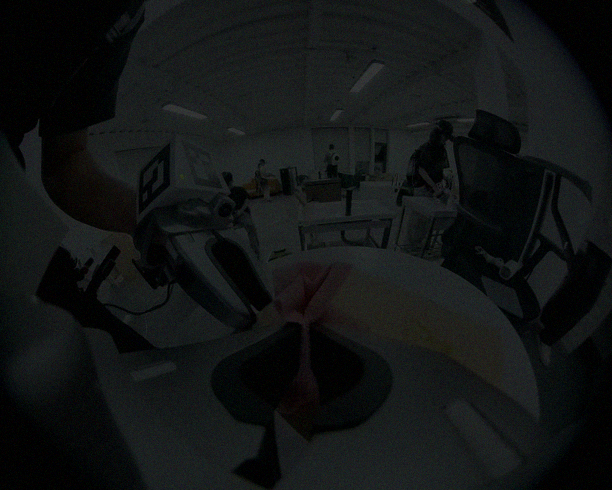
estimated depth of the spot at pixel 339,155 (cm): 504
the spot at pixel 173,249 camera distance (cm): 10
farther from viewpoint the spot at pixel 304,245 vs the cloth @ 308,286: spot at pixel 304,245
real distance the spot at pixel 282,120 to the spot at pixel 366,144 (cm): 337
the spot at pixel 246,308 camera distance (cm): 12
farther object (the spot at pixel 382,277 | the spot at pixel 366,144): spot at pixel 366,144
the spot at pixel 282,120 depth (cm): 373
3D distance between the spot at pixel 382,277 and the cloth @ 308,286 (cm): 17
